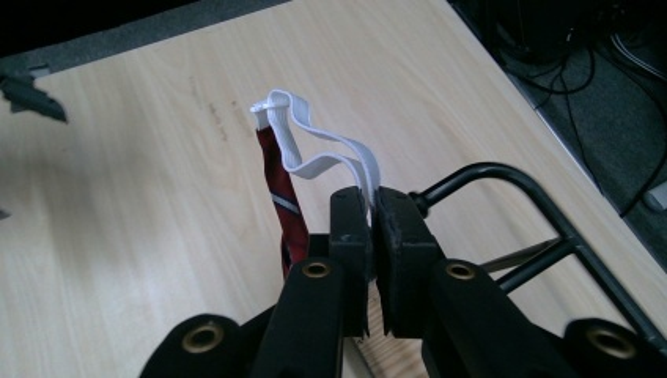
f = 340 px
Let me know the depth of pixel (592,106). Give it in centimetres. The depth is 125.1 centimetres.
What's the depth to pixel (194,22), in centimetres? Pixel (194,22) sits about 118.7 centimetres away.
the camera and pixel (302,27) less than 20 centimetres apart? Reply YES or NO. NO
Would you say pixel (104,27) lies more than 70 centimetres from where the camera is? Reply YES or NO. YES
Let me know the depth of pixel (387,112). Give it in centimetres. Approximately 38.9 centimetres.
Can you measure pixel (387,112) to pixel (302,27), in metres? About 0.159 metres apart.
